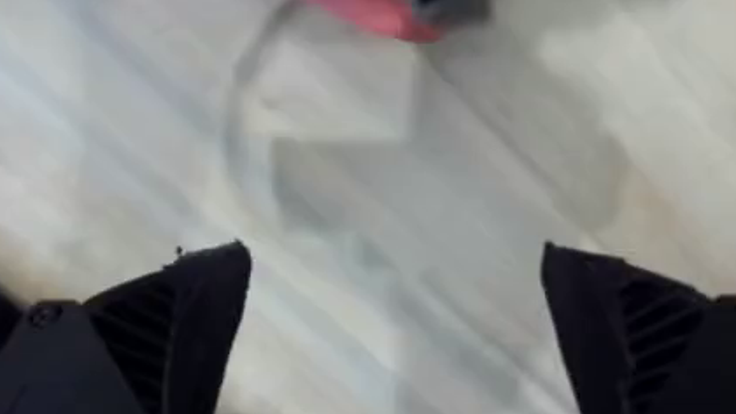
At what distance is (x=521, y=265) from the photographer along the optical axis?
0.38 m

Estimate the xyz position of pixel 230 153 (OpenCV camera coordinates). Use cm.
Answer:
(-7.6, -3.0, 35.9)

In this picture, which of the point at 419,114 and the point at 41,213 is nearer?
the point at 419,114

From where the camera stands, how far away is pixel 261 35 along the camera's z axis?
1.099ft

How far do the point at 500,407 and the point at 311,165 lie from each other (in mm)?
202

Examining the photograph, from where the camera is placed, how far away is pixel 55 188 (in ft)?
1.22

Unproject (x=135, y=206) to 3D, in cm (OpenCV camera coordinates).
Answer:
(-13.3, 0.0, 37.3)

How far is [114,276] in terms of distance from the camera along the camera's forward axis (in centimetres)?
39.0

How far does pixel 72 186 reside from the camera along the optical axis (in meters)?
0.37

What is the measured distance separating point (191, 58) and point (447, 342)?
224 millimetres

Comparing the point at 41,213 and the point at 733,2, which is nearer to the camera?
the point at 733,2

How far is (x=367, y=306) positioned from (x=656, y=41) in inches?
8.60

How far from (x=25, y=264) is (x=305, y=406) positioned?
192 millimetres

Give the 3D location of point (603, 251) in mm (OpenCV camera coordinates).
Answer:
(139, 26, 372)

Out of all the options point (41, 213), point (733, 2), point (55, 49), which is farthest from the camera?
point (41, 213)

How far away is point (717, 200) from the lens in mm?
358

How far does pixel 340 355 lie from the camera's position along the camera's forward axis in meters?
0.40

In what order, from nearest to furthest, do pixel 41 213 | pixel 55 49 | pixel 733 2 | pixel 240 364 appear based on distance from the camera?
pixel 733 2 < pixel 55 49 < pixel 41 213 < pixel 240 364

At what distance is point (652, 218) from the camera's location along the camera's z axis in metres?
0.36

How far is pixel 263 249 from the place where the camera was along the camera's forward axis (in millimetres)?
380

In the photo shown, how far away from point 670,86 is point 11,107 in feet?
1.16

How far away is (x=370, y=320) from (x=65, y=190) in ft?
0.63

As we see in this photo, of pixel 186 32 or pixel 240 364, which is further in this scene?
pixel 240 364
